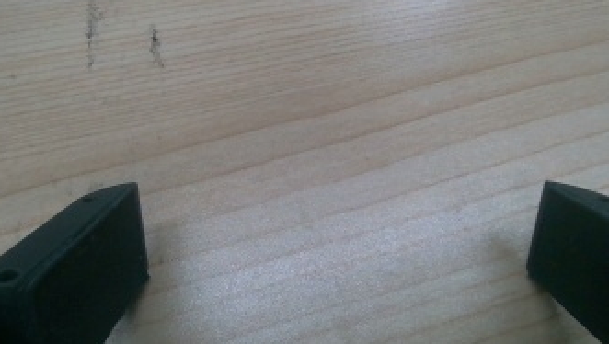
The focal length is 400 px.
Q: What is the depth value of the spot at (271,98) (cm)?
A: 12.2
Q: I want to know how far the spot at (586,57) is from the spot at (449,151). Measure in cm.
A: 6.0
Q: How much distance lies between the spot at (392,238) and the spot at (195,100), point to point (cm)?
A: 7.0
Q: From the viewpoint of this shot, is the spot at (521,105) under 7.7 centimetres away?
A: No.
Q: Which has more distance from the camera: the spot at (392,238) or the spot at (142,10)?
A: spot at (142,10)
